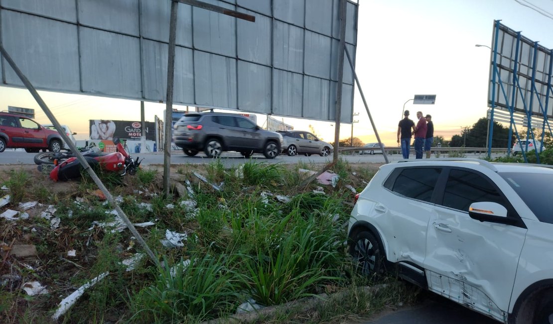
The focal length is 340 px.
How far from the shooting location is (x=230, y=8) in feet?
21.0

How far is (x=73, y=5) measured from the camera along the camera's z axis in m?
5.02

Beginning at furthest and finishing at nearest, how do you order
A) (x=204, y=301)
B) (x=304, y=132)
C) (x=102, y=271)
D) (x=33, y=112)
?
1. (x=33, y=112)
2. (x=304, y=132)
3. (x=102, y=271)
4. (x=204, y=301)

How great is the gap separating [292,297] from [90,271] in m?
2.42

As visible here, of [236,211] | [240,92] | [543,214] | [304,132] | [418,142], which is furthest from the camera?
[304,132]

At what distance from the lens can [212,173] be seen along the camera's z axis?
22.4 ft

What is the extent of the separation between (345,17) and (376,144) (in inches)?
1378

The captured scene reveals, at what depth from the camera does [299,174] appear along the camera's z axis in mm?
7551

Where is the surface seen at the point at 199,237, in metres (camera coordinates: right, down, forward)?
(-1.05, 1.01, 4.60)

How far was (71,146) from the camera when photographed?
158 inches

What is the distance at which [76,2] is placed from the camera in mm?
5051

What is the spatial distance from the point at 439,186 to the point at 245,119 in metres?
10.3

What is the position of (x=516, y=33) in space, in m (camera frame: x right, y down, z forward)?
(9.51, -5.10, 13.51)

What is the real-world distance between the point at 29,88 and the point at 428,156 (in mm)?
12626

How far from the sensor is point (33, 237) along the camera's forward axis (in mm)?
4289

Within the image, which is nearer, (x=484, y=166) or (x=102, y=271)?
(x=484, y=166)

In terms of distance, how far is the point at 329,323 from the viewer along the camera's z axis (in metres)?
3.16

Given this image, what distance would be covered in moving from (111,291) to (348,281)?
266cm

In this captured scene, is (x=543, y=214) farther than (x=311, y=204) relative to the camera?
No

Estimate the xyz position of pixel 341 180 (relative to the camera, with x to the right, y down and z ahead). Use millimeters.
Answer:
(1507, 433, 7902)

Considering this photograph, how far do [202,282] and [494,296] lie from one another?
99.3 inches

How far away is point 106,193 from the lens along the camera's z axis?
3947 mm
